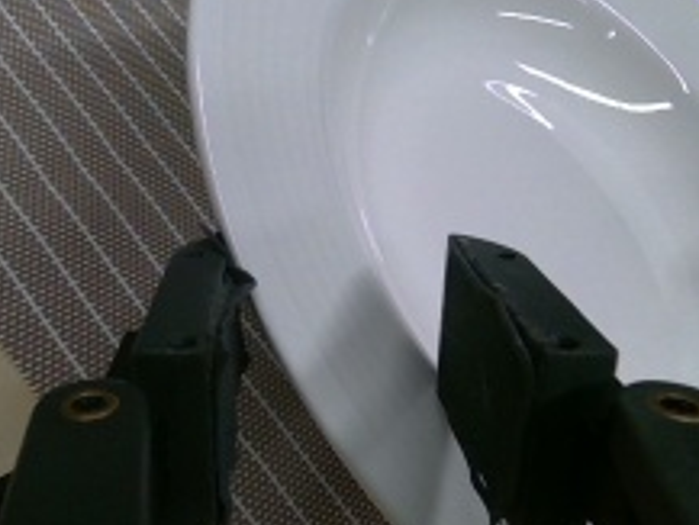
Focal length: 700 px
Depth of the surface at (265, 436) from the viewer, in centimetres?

19.5 centimetres.

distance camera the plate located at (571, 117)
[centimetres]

21.3 centimetres.

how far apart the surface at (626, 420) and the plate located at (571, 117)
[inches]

6.2 inches.

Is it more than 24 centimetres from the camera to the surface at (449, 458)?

No.

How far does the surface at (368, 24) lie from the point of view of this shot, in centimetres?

16.9 centimetres.

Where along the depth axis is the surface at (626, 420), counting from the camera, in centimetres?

7.1 centimetres.

